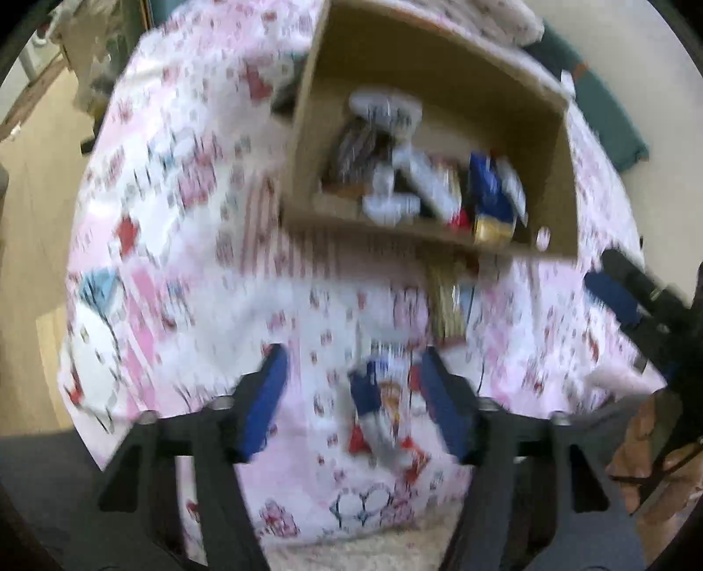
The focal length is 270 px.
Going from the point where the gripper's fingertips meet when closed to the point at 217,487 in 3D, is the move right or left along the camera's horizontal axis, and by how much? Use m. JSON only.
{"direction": "left", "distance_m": 0.030}

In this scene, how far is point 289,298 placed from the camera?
0.675ft

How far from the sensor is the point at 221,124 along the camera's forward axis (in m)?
0.215

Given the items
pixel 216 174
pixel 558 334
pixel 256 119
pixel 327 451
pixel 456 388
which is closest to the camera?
pixel 456 388

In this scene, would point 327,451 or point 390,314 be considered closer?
point 327,451

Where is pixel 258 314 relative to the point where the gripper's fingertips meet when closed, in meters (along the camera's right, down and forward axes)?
(-0.071, -0.010, 0.064)

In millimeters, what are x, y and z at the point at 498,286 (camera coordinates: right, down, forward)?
(166, 6, 279)

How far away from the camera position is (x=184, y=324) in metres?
0.174

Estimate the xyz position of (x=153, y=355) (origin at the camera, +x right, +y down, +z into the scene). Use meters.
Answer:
(-0.152, 0.057, 0.160)

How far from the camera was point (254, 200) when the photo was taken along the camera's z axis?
213 mm

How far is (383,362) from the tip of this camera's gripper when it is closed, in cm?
8.3

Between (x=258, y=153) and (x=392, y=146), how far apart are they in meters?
0.127

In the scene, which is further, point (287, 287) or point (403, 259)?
point (403, 259)

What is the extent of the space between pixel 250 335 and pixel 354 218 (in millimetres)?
117

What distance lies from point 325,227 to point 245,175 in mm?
88

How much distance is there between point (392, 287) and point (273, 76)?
0.279m

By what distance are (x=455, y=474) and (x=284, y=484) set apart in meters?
0.164

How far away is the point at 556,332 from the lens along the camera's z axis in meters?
0.294

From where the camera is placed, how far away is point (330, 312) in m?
0.214

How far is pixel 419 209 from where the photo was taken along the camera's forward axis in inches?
9.18

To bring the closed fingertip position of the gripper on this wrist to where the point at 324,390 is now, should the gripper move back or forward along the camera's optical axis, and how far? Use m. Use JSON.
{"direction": "forward", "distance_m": 0.065}

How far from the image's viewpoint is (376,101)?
0.226 meters

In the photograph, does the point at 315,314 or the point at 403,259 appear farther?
the point at 403,259

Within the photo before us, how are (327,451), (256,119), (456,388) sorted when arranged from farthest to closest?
(256,119), (327,451), (456,388)

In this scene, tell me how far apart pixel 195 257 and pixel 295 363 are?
0.113 m

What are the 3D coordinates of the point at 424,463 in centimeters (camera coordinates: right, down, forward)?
(6.4, 16.2, 19.5)

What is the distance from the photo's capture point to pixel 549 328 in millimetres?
288
